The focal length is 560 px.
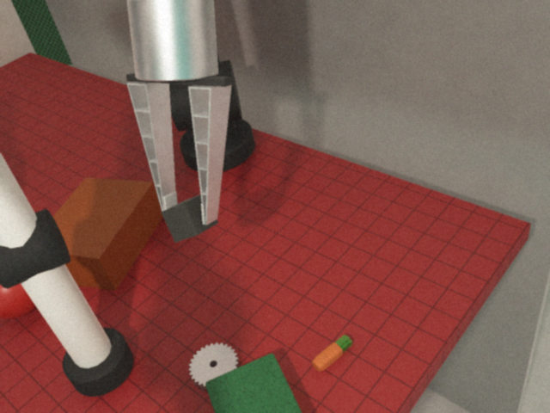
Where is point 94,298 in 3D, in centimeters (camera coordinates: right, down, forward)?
(-22.6, 11.5, 69.3)

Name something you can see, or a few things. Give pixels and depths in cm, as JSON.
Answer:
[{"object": "gear", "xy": [212, 364], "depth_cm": 58.1}, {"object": "plug", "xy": [332, 353], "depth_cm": 56.3}, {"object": "box", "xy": [107, 228], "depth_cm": 69.9}, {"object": "block", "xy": [186, 219], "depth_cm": 48.6}]

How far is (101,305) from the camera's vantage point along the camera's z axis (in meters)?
0.68

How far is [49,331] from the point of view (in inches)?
26.15

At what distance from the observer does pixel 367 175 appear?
0.79 meters

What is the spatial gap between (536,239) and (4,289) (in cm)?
71.4

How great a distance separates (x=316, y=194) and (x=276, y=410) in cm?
34.7

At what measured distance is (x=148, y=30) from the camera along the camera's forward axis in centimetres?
41.8

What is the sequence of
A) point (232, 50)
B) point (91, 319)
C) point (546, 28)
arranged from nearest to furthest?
point (91, 319) → point (546, 28) → point (232, 50)

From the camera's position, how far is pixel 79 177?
0.91 metres

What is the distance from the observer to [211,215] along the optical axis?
0.49m

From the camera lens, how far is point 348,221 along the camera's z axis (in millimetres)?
724

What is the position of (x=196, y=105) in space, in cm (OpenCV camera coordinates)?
(-6.4, -8.2, 45.0)

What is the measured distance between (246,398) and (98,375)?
0.16m

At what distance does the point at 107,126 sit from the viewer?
1.02 meters

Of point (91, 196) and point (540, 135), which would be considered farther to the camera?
point (91, 196)

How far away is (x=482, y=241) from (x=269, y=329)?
27.4 centimetres

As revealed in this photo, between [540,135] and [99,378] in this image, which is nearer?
[99,378]
